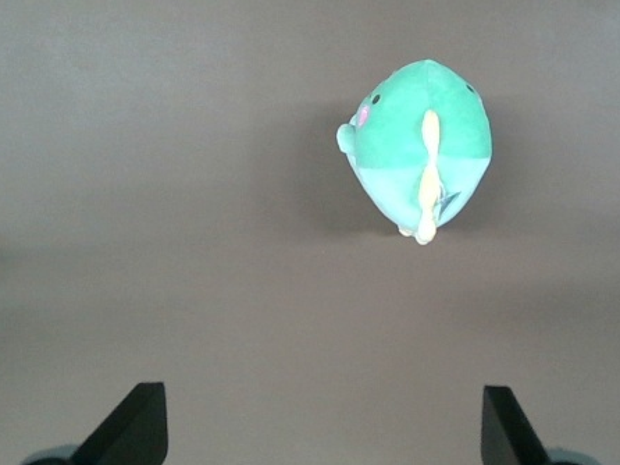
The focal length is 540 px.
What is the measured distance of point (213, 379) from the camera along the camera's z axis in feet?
2.017

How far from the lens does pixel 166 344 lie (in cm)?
61.2

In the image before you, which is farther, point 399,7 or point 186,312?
point 186,312

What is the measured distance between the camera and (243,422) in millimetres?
622

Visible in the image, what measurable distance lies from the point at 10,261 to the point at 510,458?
0.614m

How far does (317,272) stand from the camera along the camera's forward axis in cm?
57.6

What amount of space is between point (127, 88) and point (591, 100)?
18.50 inches

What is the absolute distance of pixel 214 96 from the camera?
550 millimetres

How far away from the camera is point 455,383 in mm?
585

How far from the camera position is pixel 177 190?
22.63 inches

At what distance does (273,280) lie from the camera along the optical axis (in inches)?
22.98

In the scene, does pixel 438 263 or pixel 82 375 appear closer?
pixel 438 263

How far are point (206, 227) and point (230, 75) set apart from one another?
159 mm

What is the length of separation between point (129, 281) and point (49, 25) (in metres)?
0.273

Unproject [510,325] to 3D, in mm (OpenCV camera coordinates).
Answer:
(216, 100, 564)

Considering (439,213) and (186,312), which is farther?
(186,312)

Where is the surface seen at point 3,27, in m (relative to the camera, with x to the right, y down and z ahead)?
(-0.307, -0.207, 0.559)

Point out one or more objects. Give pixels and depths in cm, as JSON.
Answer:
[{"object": "green dinosaur plush", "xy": [417, 146], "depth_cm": 36.3}]
